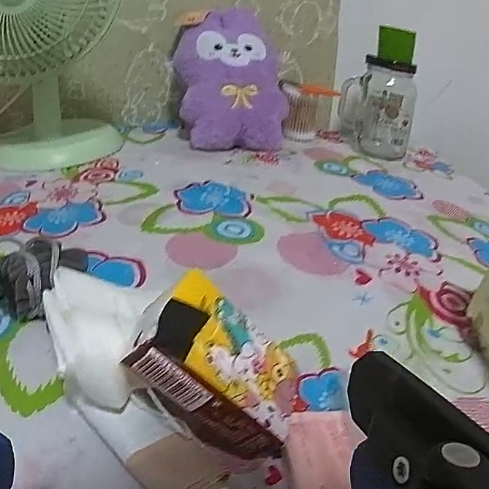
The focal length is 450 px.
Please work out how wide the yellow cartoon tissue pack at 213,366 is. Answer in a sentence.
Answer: The width across the yellow cartoon tissue pack at 213,366 works out to 5.2 cm.
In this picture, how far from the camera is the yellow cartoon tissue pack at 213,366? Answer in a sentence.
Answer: The estimated depth of the yellow cartoon tissue pack at 213,366 from the camera is 17.4 cm.
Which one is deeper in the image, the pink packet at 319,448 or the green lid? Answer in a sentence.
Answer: Of the green lid and the pink packet at 319,448, the camera is farther from the green lid.
